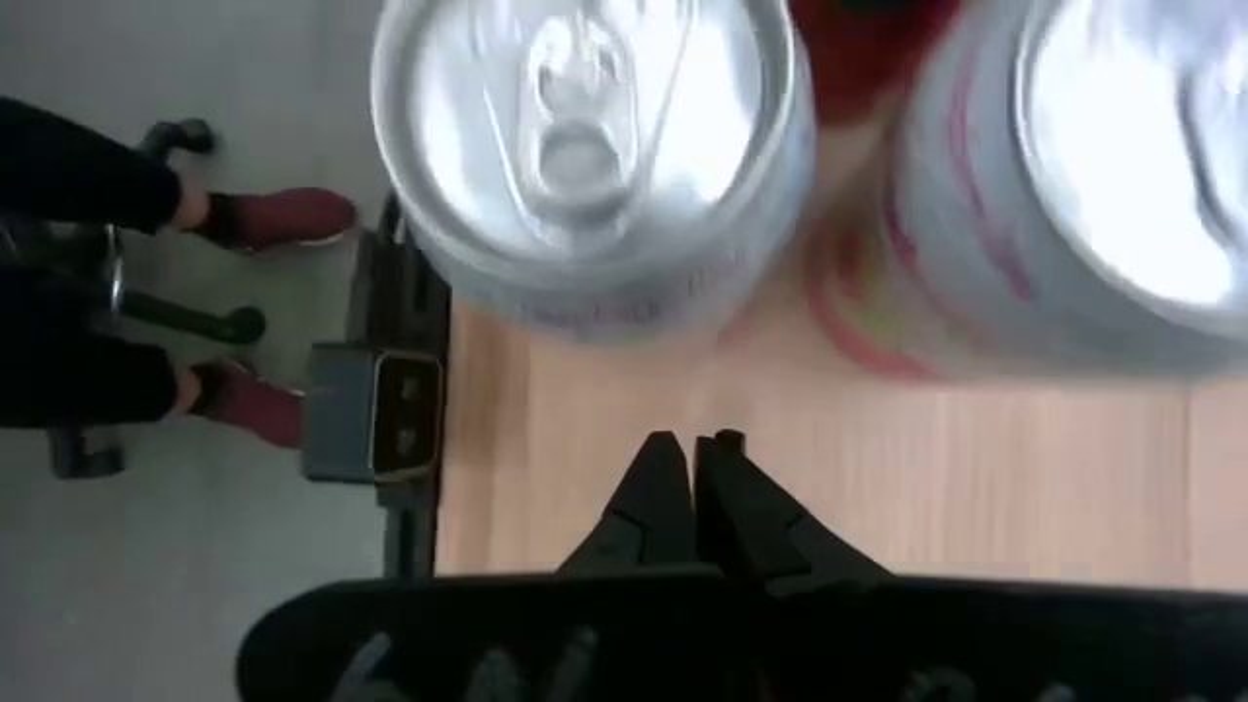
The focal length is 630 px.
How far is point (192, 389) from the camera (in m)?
1.02
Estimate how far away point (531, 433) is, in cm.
20.1
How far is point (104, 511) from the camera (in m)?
1.19
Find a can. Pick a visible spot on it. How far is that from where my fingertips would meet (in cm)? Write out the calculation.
Where the fingertips would meet: pixel (694, 460), depth ≈ 10.9 cm
Can: pixel (595, 123), depth ≈ 7.5 cm
Forward = object depth − fingertip depth = 7.5 − 10.9 = -3.4 cm
Right of the fingertips ≈ -1.5 cm
Down from the fingertips ≈ -4.6 cm
Distance = √(forward² + right² + down²) = √((-3.4)² + (-1.5)² + (-4.6)²) = 5.9 cm
